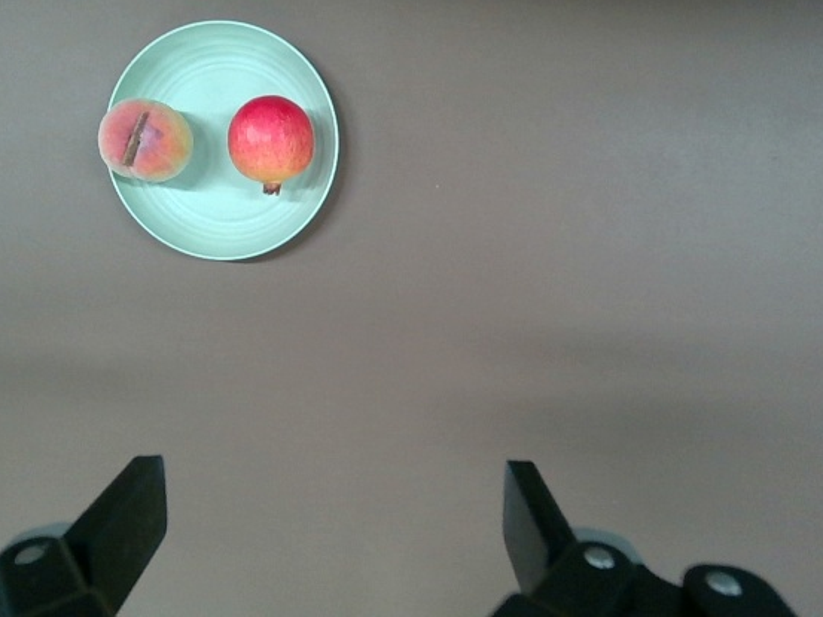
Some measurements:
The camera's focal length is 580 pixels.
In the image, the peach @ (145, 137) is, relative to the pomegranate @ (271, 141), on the left.
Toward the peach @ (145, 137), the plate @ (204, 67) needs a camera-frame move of 4cm left, 8cm down and 5cm back.
